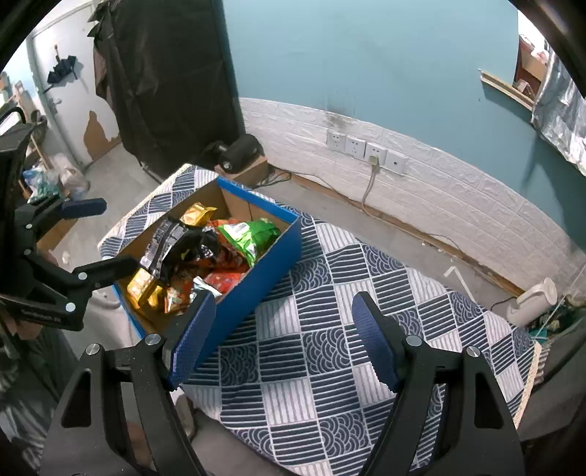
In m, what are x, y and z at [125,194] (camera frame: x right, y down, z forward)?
(-1.123, -0.298, 1.302)

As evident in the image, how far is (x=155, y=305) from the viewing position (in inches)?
14.56

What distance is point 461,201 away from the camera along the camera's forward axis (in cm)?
63.3

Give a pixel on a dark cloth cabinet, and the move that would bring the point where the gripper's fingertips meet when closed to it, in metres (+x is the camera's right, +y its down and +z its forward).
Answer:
(164, 80), offset (-0.477, -0.663, 0.523)

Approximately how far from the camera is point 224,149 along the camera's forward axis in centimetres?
104.1

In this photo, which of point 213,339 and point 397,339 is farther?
point 213,339

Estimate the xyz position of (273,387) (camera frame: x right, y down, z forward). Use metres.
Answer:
(-0.015, 0.227, 0.288)

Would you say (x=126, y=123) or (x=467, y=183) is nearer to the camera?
(x=467, y=183)

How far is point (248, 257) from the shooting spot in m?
0.309

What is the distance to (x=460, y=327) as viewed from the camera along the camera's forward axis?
305 millimetres

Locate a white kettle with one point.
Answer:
[530,300]

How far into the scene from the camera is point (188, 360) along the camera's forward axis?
0.075m

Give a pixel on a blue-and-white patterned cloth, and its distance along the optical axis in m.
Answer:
[329,329], 0.344 m

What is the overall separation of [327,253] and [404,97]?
1.885ft

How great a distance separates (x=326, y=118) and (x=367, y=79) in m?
0.249

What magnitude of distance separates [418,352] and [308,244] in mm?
395

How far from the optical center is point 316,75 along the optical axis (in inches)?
26.65

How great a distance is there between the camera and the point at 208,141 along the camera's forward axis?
100.2 cm

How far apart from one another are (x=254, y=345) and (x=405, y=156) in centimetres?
76.2
